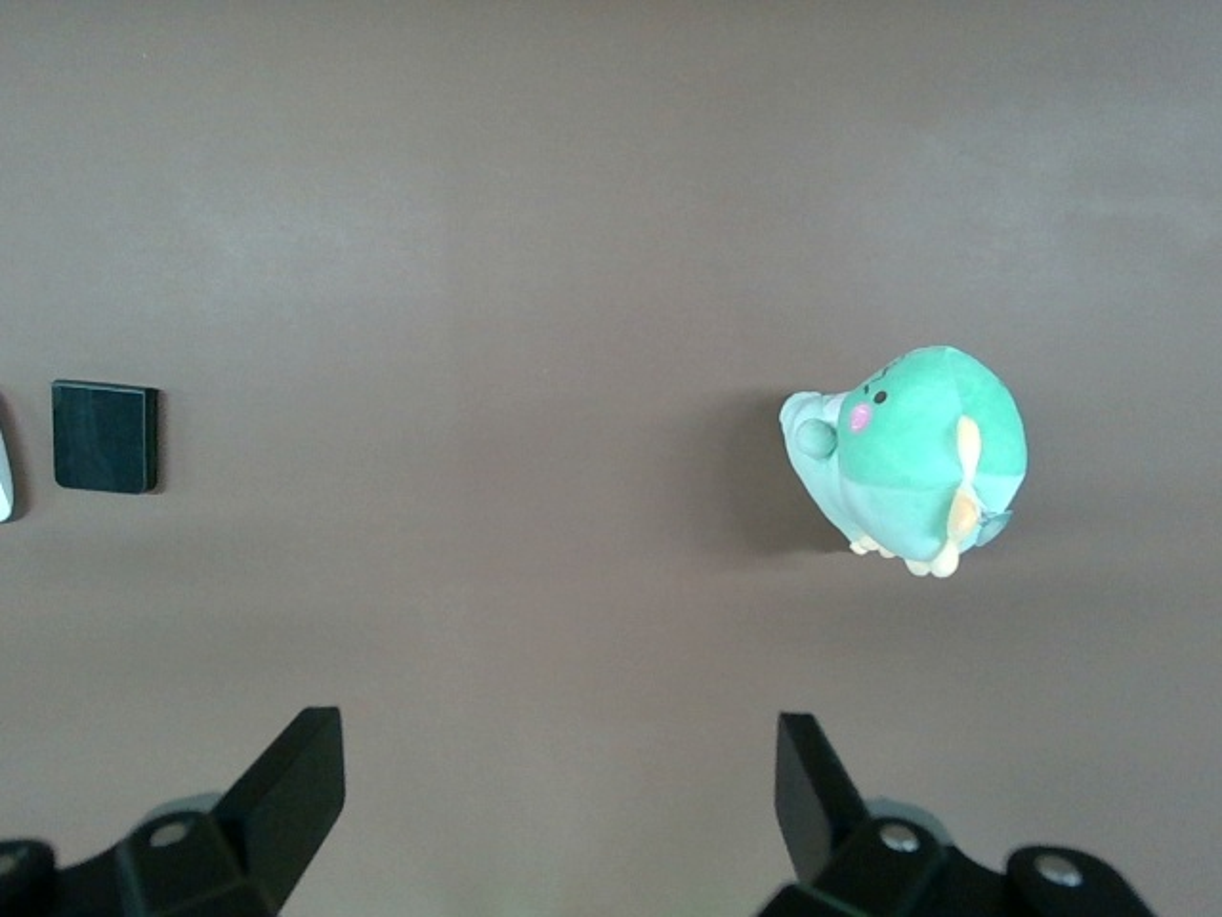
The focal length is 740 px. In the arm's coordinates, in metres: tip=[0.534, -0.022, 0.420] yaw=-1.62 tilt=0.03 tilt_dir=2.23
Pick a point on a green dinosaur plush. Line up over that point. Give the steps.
Green dinosaur plush: at (909, 459)
Spot straight below the gripper: (607, 466)
Error right in the image: about 0.170 m
Error up in the image: about 0.026 m
Image right, in the arm's axes = (cos(yaw), sin(yaw)) = (cos(-1.62), sin(-1.62)) = (-0.049, -0.999)
Image up, in the arm's axes = (-sin(yaw), cos(yaw)) = (0.999, -0.049)
Move = error right * image right + error up * image up = 0.170 * (-0.049, -0.999) + 0.026 * (0.999, -0.049) = (0.018, -0.171) m
Target = tip + move = (0.534, -0.022) + (0.018, -0.171) = (0.552, -0.193) m
Distance to move = sqrt(0.018^2 + (-0.171)^2) = 0.172 m
Lined up to begin with (within 0.02 m)? 0.172 >= 0.02, so no
